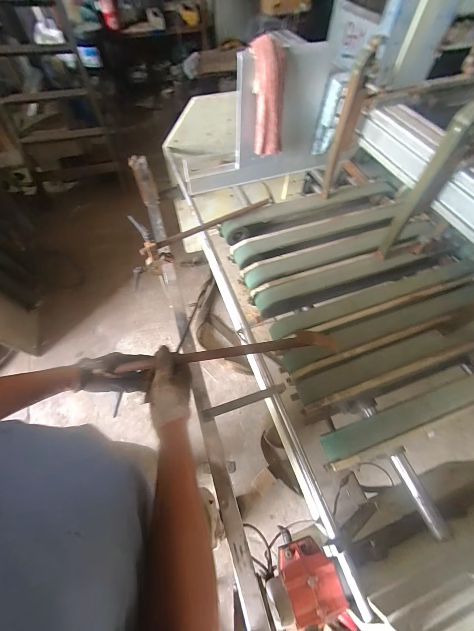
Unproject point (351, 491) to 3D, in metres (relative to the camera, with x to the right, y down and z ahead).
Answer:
(0.373, 0.573, 0.849)

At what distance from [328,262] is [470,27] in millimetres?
2428

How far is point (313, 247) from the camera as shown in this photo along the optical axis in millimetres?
697

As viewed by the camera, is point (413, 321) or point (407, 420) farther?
point (413, 321)

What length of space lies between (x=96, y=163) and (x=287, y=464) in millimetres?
2761

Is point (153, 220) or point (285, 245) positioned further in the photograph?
point (153, 220)

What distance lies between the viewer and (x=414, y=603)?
320mm

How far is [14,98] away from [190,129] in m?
1.784

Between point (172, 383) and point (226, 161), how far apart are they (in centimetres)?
67.5

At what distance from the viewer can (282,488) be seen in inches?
45.27

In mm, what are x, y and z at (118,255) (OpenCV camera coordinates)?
(-966, -487, 2125)

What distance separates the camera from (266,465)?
47.77 inches

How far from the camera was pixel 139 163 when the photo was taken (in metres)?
0.976

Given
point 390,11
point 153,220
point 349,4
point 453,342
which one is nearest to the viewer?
point 453,342

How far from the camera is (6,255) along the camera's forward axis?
1.484 m

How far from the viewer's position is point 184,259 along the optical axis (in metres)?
1.853

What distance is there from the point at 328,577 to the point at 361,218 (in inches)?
31.74

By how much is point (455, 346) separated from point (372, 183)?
0.569m

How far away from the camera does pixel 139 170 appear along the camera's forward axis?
96.2cm

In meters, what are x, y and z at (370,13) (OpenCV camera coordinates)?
(0.932, -2.123, 1.841)

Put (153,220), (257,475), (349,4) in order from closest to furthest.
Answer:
(153,220) → (257,475) → (349,4)

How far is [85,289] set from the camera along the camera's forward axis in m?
1.880

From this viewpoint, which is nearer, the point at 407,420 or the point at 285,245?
the point at 407,420
